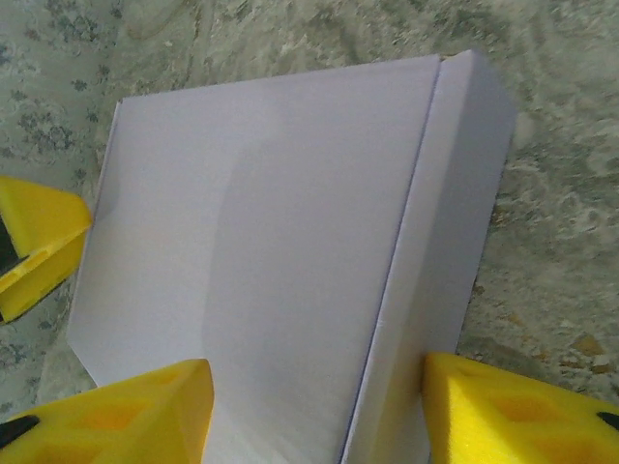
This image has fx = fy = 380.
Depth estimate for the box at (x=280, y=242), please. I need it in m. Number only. 0.106
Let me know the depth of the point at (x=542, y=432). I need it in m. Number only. 0.058
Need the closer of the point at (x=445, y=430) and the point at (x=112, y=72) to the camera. point at (x=445, y=430)
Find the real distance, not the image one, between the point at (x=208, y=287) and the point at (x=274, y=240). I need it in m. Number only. 0.033
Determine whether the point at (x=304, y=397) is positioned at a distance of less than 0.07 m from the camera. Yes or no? no
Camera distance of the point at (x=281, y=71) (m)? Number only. 0.182
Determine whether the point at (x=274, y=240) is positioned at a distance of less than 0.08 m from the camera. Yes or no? no
